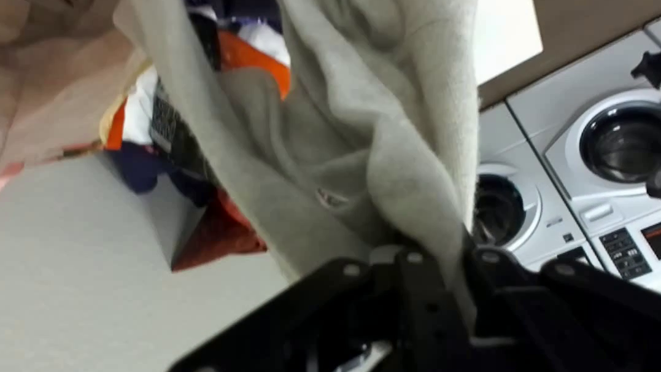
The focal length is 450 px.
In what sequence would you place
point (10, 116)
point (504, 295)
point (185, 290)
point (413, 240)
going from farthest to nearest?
point (185, 290) > point (10, 116) > point (413, 240) > point (504, 295)

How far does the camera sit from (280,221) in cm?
17.0

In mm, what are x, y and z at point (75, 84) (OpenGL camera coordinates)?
(-339, 135, -609)

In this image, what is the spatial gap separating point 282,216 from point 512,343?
0.318ft

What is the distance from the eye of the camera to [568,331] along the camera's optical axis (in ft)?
0.289

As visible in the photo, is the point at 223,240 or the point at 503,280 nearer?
the point at 503,280

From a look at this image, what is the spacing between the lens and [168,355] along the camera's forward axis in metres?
0.729

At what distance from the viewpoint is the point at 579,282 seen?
11.3 centimetres

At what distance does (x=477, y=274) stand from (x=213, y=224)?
80.2 cm

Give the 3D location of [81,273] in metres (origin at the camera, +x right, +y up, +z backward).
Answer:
(-0.355, -0.125, -0.652)

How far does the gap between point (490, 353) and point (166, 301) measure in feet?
2.501

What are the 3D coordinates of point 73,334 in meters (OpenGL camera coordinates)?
(-0.342, -0.197, -0.608)

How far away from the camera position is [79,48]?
63.7 cm

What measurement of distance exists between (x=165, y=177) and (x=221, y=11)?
1.467 feet

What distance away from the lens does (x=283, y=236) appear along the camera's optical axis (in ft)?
0.550

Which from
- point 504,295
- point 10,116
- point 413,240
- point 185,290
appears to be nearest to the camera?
point 504,295

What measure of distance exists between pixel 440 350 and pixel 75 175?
0.755 m

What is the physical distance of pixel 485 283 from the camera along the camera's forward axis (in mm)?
115

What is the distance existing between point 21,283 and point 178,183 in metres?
0.347

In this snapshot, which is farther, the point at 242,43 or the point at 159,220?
the point at 159,220

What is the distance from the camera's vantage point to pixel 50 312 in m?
0.592

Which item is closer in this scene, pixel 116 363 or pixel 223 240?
pixel 116 363

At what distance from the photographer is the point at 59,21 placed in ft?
2.067
